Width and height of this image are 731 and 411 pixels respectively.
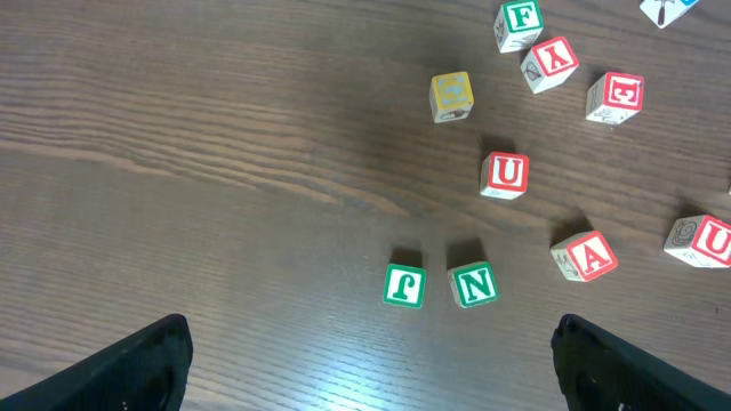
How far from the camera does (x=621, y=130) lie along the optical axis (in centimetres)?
32.3

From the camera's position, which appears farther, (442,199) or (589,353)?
(442,199)

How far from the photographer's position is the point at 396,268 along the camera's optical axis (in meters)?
0.29

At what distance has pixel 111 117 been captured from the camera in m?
0.36

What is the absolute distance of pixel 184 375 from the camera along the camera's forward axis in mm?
96

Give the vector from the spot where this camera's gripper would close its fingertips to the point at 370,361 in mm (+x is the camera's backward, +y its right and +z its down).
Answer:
(-211, 3, 94)

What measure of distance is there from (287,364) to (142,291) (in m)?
0.15

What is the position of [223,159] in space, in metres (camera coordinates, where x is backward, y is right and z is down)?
(-0.344, -0.134, -0.044)

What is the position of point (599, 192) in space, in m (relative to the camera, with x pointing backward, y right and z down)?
(-0.316, 0.198, -0.012)

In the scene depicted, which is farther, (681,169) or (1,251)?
(1,251)

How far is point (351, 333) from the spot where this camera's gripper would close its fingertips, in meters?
0.23

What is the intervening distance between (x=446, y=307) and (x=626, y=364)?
0.813 feet

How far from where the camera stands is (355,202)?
329 millimetres

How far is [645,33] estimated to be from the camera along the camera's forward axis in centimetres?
33.6

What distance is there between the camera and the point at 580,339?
0.267 ft

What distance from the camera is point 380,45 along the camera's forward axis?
35.3cm

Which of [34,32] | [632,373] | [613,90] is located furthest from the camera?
[34,32]

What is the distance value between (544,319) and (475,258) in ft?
0.24

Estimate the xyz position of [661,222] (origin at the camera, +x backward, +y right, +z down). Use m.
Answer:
(-0.308, 0.247, 0.013)

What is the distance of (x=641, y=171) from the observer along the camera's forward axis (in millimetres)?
316

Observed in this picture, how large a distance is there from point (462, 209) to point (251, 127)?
0.21 metres

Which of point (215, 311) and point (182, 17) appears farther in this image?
point (182, 17)

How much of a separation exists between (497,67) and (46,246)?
0.45 metres

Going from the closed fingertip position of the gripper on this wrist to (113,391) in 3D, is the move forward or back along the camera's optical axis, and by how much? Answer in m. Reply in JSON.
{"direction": "back", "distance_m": 0.025}

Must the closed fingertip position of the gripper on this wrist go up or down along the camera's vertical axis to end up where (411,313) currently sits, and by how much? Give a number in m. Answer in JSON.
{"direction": "down", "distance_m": 0.056}

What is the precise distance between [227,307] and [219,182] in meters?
0.11

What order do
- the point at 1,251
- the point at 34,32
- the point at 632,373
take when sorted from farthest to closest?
1. the point at 34,32
2. the point at 1,251
3. the point at 632,373
